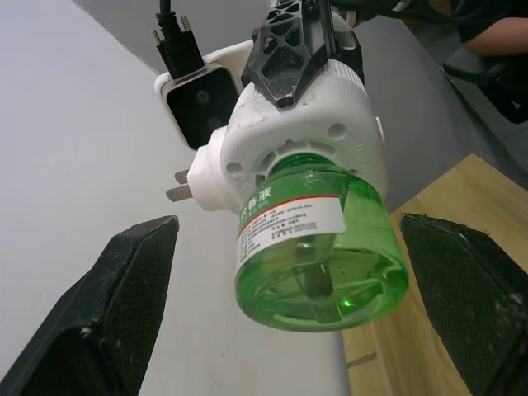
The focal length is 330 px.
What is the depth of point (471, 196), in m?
0.428
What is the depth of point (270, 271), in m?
0.081
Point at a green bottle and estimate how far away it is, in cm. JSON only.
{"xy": [322, 268], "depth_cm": 8.1}
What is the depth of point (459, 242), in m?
0.075
